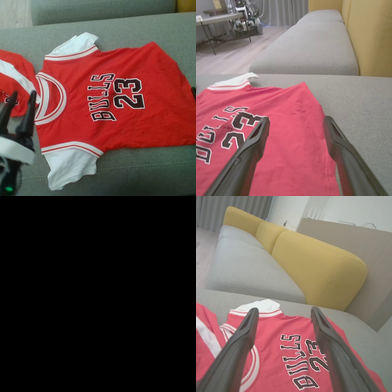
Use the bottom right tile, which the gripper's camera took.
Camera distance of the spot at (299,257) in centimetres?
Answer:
About 107.1 centimetres.
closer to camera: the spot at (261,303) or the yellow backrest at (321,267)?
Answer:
The spot at (261,303).
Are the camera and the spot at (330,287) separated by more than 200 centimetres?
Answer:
No.
